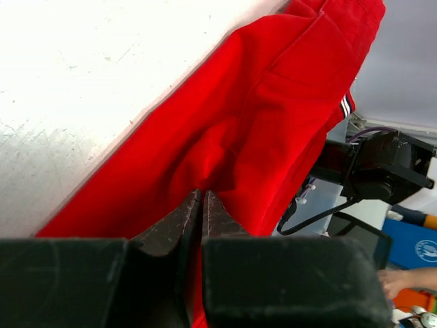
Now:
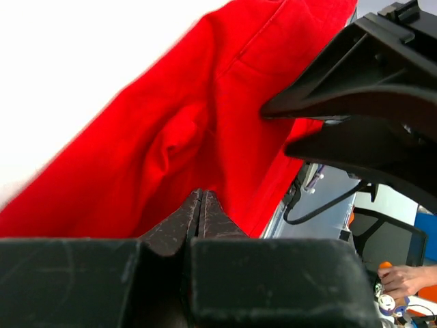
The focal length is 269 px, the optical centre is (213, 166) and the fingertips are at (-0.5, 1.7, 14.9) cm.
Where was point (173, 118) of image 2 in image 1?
[203, 134]
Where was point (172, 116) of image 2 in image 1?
[203, 132]
